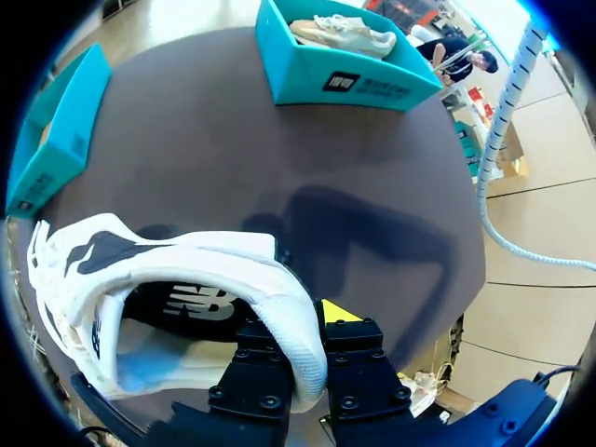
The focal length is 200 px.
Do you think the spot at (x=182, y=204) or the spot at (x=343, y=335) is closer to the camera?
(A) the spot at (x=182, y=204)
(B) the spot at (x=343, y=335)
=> B
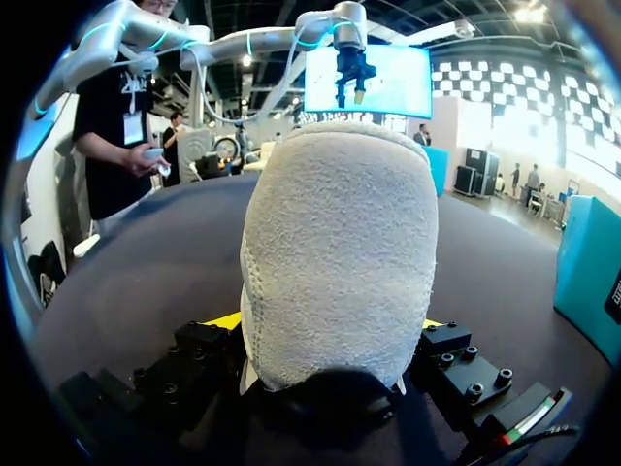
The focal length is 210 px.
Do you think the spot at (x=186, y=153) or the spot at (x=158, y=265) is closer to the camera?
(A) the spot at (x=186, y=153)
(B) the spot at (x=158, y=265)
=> B
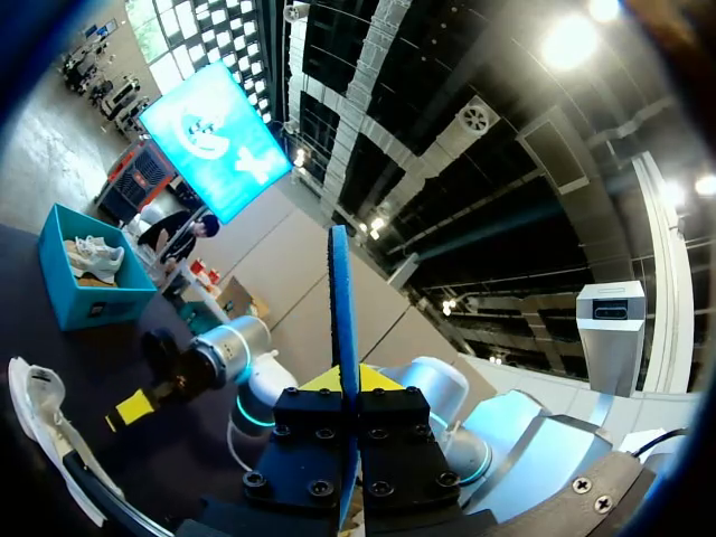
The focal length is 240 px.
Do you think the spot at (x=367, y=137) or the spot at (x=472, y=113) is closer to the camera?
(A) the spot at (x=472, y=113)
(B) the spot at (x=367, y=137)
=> A
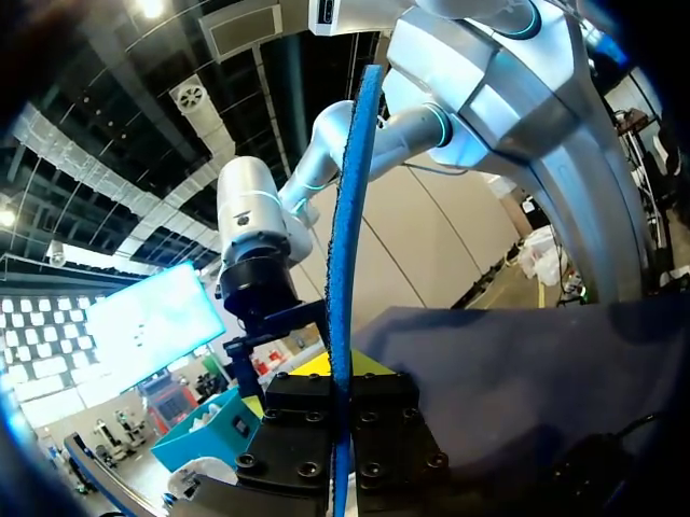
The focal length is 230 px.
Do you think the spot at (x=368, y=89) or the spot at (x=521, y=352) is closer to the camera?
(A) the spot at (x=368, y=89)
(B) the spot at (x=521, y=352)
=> A
